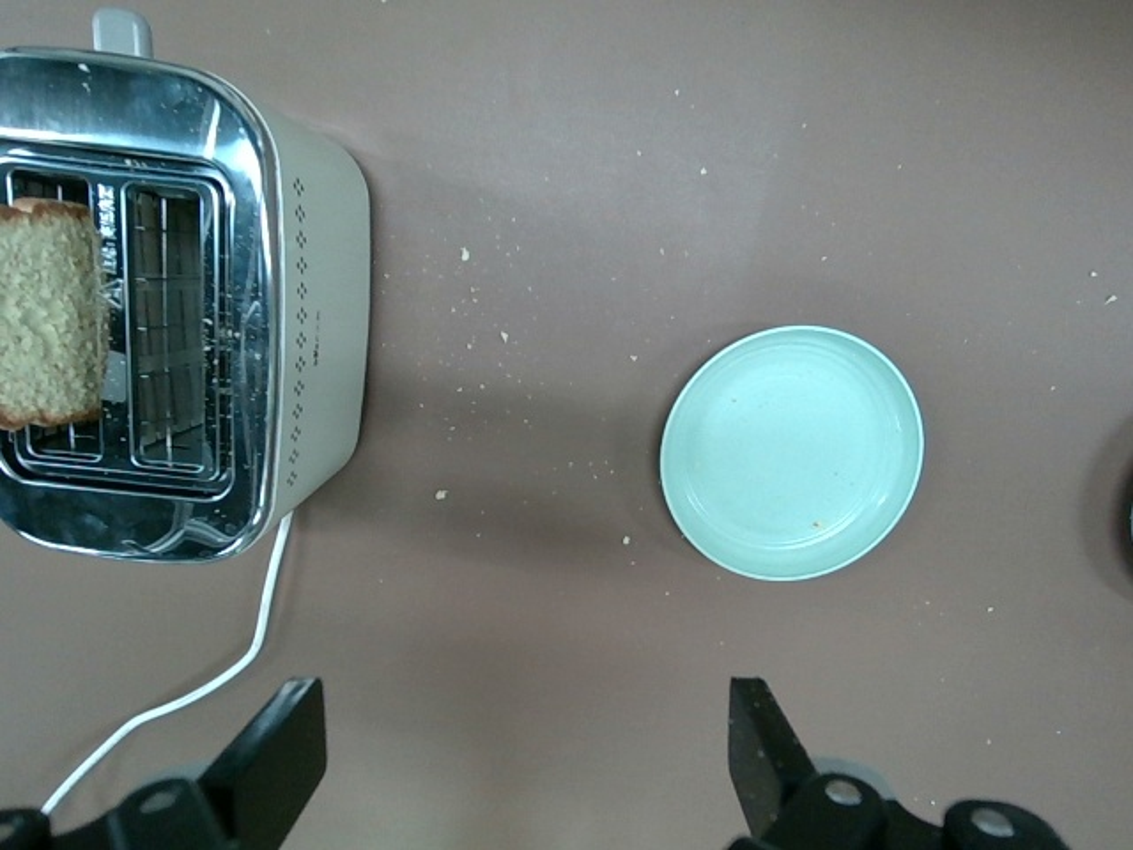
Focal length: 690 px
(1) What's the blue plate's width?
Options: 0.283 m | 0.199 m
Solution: 0.199 m
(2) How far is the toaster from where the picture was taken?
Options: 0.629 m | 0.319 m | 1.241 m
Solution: 0.319 m
